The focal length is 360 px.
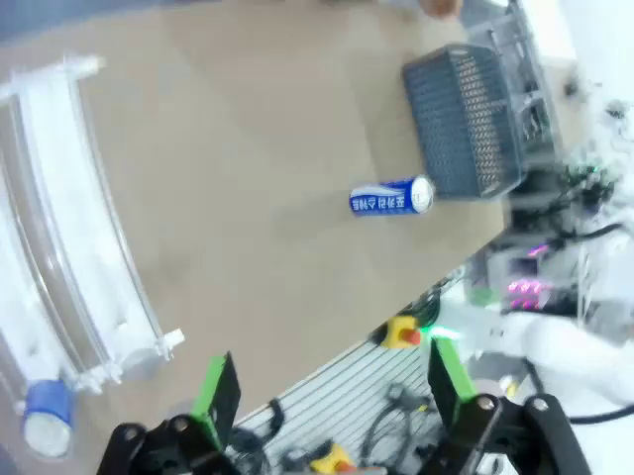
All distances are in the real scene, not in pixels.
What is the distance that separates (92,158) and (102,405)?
29.8 cm

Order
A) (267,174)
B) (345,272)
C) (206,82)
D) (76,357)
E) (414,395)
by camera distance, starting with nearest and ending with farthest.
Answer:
(76,357)
(206,82)
(267,174)
(345,272)
(414,395)

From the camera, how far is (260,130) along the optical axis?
48.2cm

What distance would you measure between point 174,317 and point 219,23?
16.09 inches

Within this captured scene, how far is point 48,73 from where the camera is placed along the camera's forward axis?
0.30 metres

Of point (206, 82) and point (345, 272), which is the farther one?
point (345, 272)

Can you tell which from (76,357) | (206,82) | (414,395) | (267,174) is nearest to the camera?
(76,357)

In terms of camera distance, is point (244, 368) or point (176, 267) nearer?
point (176, 267)

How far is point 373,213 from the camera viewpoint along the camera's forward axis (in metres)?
0.54

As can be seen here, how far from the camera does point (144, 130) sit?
1.277 ft

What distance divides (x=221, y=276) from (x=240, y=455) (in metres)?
0.39

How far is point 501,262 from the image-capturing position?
8.385 ft

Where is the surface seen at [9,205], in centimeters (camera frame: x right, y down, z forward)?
(-34.2, -4.2, 29.3)

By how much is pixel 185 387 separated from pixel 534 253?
2.61 m

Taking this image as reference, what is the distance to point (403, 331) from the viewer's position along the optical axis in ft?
2.61

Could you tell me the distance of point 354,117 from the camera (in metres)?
0.58

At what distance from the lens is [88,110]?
1.132 feet

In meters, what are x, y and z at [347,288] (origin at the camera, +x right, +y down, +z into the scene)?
(0.048, 0.074, 0.585)

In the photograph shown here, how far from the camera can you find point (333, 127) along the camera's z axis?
0.56 m

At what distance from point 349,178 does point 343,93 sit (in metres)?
0.15

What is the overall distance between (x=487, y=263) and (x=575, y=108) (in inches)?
55.95

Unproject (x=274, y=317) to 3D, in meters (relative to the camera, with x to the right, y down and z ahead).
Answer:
(-0.061, 0.106, 0.506)

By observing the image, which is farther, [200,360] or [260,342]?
[260,342]
